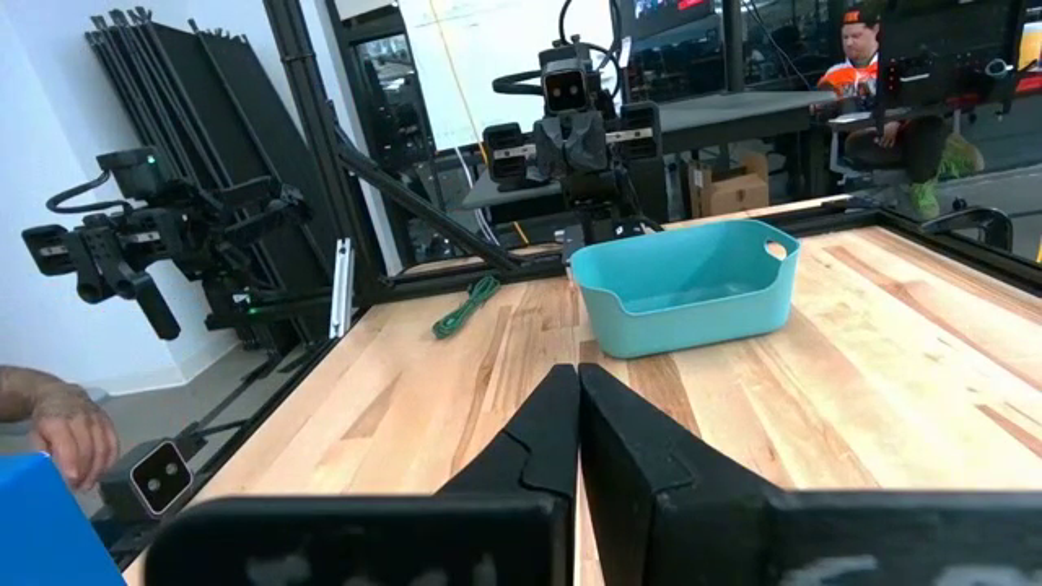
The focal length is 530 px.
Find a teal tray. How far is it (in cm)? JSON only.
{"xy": [686, 287], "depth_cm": 59.6}
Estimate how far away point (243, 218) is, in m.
0.916
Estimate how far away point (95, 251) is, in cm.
62.2
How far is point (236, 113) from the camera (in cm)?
264.9
